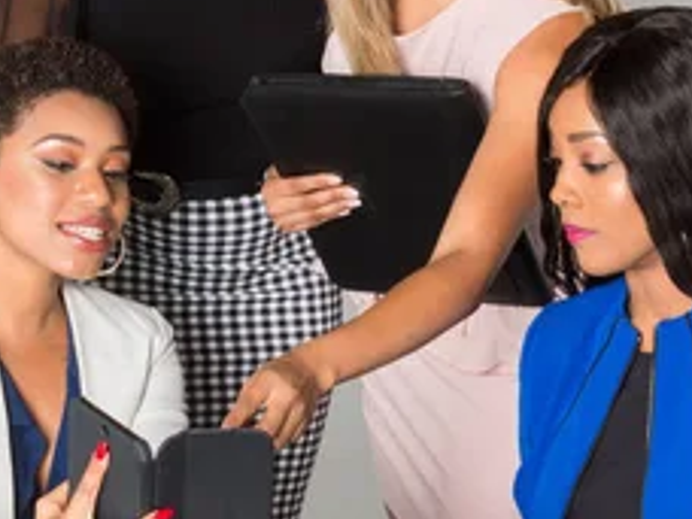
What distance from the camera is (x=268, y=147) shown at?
11.3 ft

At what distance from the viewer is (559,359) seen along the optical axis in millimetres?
2953

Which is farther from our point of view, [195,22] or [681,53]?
[195,22]

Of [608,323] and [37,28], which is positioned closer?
[608,323]

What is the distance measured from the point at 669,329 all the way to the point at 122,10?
1.09m

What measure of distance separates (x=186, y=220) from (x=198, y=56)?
0.24 meters

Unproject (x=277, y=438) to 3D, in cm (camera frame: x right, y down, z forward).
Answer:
(-7, 20, 272)

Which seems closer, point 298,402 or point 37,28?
point 298,402

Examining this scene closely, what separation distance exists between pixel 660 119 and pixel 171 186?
95 centimetres

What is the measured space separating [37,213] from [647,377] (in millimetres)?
750

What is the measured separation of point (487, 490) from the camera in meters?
3.53

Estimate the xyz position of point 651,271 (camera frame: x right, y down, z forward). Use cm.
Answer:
(35, 1, 287)

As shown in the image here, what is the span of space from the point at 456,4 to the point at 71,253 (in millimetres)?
730

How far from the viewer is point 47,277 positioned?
297 cm

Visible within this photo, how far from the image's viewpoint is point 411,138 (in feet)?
10.7

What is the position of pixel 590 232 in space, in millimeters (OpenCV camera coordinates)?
(277, -31, 2816)

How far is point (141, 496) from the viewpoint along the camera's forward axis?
2.30m

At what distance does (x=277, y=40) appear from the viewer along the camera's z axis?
3.58m

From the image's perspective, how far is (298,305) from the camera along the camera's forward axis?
12.0 feet

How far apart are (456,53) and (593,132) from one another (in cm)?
58

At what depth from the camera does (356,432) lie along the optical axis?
5.48 metres
